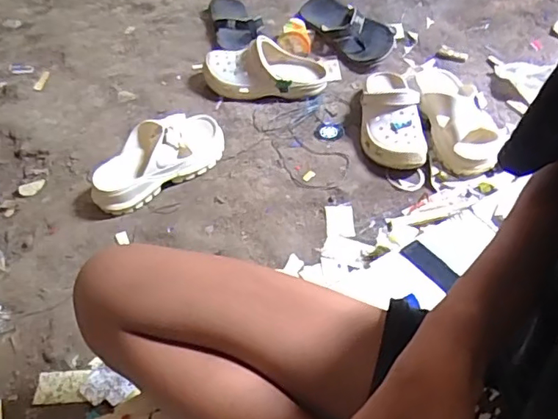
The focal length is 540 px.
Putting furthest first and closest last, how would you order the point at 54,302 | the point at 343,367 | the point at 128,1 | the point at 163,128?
the point at 128,1 > the point at 163,128 > the point at 54,302 > the point at 343,367

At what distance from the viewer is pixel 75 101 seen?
1.07 meters

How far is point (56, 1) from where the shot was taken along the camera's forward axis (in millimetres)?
1302

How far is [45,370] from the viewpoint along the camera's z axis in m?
0.72

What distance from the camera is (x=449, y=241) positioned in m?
0.74

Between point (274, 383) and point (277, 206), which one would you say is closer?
point (274, 383)

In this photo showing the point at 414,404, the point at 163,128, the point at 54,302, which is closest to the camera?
the point at 414,404

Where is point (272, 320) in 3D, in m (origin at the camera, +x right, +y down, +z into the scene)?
(-0.006, 0.101, 0.493)

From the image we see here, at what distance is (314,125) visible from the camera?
3.272 ft

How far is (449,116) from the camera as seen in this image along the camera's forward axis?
891mm

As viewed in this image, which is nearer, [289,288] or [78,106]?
[289,288]

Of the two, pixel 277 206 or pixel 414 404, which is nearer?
pixel 414 404

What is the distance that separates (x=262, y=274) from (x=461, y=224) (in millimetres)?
351

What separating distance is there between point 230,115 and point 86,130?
0.27 metres

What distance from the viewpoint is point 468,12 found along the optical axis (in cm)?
118.1

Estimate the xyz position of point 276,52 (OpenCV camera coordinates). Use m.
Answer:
(-0.005, -0.309, 1.063)

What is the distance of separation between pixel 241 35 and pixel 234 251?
53.1 cm

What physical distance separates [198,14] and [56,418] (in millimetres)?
911

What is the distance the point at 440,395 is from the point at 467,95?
722 millimetres

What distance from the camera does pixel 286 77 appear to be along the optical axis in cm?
101.7

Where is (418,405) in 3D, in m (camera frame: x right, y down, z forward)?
(0.074, 0.105, 0.288)

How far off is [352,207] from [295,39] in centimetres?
42.1

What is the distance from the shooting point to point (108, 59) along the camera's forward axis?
1148 millimetres
